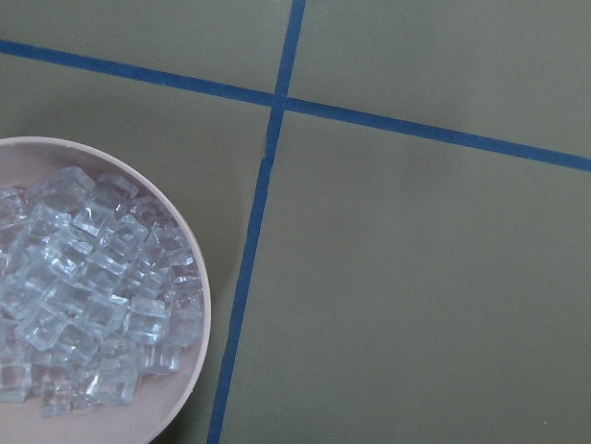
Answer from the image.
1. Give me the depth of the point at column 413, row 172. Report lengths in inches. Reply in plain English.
The range from the camera to the point at column 413, row 172 is 13.8 inches.
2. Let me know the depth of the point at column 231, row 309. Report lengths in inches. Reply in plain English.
The point at column 231, row 309 appears at a camera distance of 14.0 inches.
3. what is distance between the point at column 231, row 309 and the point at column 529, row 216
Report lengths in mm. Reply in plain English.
In the real scene, the point at column 231, row 309 and the point at column 529, row 216 are separated by 249 millimeters, point to point.
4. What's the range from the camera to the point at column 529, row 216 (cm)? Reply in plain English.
From the viewpoint of this photo, the point at column 529, row 216 is 35.5 centimeters away.
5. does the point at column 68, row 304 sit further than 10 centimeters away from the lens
yes
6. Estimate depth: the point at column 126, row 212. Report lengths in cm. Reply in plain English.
Along the camera's viewing axis, the point at column 126, row 212 is 29.9 centimeters out.
